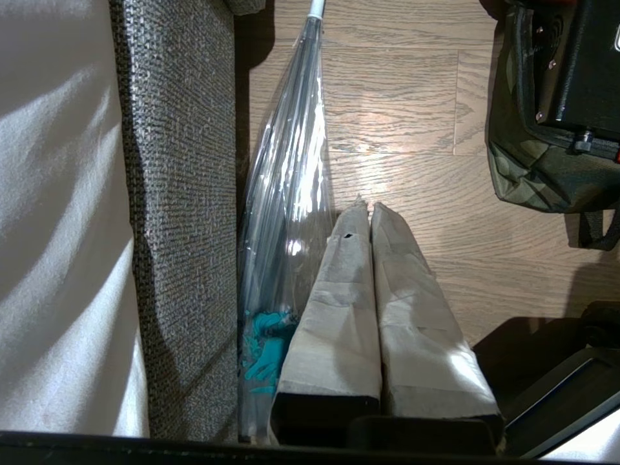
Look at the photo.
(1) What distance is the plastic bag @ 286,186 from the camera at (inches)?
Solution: Around 20.1 inches.
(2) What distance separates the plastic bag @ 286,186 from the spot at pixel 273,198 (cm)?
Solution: Around 2.1 centimetres.
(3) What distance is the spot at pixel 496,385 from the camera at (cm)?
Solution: Around 56.9 centimetres.
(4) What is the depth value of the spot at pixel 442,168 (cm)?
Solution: Around 53.7 centimetres.
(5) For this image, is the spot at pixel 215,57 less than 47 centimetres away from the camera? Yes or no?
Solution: Yes.
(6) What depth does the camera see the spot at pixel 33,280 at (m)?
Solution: Around 0.160 metres.
